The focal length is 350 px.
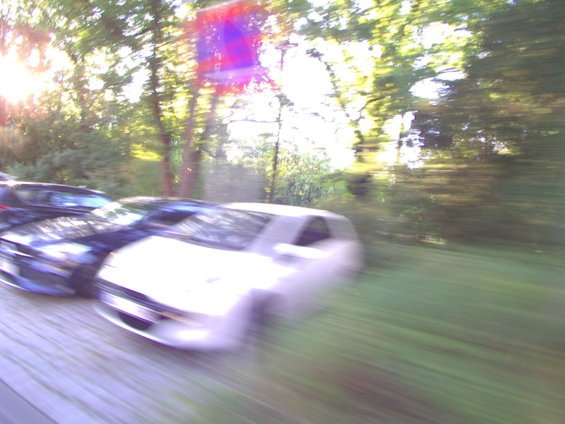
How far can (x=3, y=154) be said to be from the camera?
18.9 metres

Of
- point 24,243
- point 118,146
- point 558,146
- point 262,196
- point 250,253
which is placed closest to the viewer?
point 558,146

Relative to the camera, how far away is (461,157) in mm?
5495

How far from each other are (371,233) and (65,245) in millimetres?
6082

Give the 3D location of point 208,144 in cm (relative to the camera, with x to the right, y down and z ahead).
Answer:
(-234, -202, 1088)

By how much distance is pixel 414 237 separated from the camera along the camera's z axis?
7631 mm

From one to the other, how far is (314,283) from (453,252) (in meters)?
3.69

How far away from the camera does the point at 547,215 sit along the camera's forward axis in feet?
8.90

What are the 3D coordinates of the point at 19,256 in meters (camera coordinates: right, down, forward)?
(-3.34, 0.54, 4.23)

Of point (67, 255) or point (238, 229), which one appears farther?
point (67, 255)

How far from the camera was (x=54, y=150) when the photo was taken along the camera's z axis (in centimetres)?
1669

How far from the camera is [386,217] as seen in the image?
7085 millimetres

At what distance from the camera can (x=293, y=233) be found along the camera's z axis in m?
4.18

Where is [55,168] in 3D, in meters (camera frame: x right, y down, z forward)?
(-11.77, -2.19, 17.46)

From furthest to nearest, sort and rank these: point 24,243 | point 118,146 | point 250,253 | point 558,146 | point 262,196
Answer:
point 118,146 → point 262,196 → point 24,243 → point 250,253 → point 558,146

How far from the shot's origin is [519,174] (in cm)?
516

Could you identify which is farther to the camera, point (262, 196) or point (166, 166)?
point (166, 166)

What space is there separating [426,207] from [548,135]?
13.7 feet

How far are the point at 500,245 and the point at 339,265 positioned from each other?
206 centimetres

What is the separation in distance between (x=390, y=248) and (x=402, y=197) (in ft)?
3.47

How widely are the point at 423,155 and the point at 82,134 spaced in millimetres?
18422

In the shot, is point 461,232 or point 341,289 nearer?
point 341,289

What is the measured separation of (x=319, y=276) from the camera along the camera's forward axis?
456 cm
